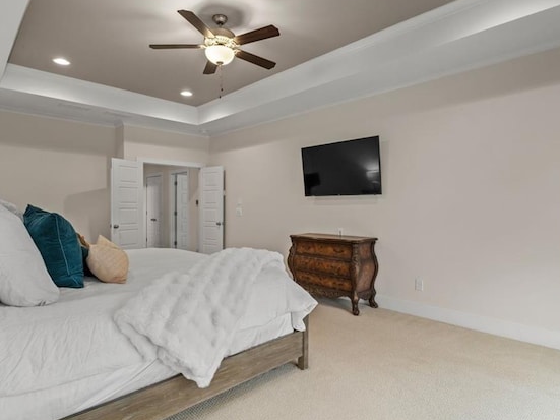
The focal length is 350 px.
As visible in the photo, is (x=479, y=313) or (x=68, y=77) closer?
(x=479, y=313)

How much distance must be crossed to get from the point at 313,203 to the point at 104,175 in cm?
350

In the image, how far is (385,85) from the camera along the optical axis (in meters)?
3.98

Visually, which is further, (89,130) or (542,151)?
(89,130)

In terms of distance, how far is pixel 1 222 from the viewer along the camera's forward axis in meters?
1.72

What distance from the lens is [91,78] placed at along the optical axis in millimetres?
4580

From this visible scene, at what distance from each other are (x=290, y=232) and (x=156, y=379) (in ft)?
11.9

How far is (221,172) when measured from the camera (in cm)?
621

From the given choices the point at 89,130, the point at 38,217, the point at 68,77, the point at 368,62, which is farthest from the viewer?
the point at 89,130

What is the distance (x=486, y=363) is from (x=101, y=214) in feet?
18.1

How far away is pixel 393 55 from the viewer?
335 cm

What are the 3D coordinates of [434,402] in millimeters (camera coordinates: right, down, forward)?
(911, 1133, 2104)

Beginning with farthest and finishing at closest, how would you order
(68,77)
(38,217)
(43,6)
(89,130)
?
(89,130) → (68,77) → (43,6) → (38,217)

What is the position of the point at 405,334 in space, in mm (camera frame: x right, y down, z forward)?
(1143, 1133, 3253)

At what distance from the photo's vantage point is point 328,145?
4.52m

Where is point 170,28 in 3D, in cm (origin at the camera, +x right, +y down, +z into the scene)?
(-104, -171, 332)

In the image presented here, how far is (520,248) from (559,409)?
1.45 meters

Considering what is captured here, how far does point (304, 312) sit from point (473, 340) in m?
1.73

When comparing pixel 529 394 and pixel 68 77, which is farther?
pixel 68 77

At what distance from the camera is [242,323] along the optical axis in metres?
2.03

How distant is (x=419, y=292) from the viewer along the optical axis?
3.83 metres

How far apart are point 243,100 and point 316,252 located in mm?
2434

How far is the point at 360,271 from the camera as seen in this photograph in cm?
390
